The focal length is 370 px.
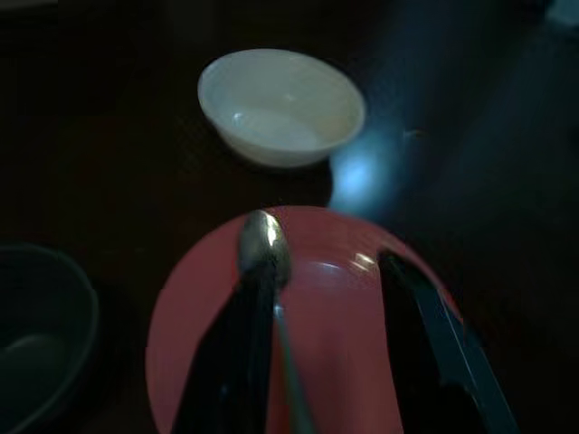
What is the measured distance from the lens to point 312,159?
322 mm

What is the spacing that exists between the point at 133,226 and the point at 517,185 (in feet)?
1.251

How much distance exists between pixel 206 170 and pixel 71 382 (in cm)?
20.8

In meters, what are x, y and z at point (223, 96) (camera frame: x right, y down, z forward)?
(-0.070, -0.122, 0.371)

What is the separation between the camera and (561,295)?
309 mm

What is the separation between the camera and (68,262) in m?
0.179

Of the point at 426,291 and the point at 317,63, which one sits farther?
the point at 317,63

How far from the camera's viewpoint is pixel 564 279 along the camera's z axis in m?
0.320

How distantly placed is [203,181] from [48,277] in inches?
6.10

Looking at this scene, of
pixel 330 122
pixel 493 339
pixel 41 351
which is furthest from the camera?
pixel 330 122

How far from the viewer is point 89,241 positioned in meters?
0.267

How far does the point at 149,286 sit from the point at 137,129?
0.173m

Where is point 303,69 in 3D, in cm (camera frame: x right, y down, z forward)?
(1.2, -15.5, 38.6)

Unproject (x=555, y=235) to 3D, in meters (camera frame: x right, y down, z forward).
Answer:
(0.253, 0.018, 0.352)

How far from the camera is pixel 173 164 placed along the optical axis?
32.9 centimetres

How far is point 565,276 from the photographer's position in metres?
0.323

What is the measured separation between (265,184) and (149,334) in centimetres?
16.8

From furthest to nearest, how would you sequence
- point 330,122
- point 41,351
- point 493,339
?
point 330,122 → point 493,339 → point 41,351

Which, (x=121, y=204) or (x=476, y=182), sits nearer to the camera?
(x=121, y=204)

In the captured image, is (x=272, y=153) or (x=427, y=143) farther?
(x=427, y=143)

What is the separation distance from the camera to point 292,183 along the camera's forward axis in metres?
0.343

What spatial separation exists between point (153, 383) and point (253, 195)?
172 millimetres

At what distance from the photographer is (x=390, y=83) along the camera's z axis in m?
0.489
